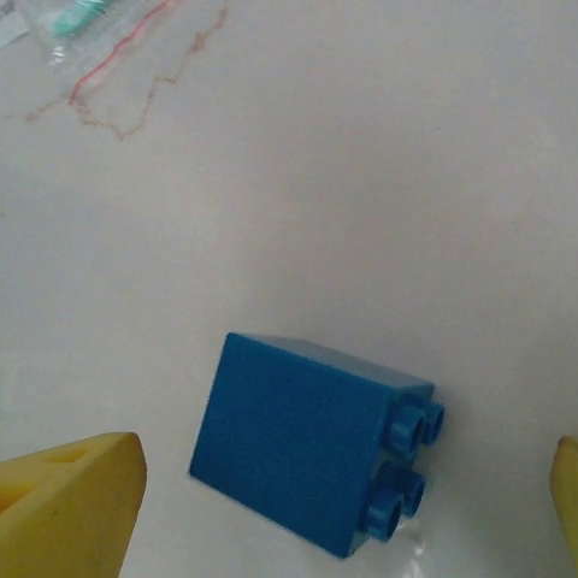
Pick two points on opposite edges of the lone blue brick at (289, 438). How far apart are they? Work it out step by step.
Real size ~ 4.8 cm
Opposite edges: (205, 413), (425, 480)
Size in the image = sqrt((425 - 205)**2 + (480 - 413)**2) = 230 px
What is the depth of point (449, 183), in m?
0.116
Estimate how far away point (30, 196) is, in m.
0.188
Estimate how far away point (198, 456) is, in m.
0.097
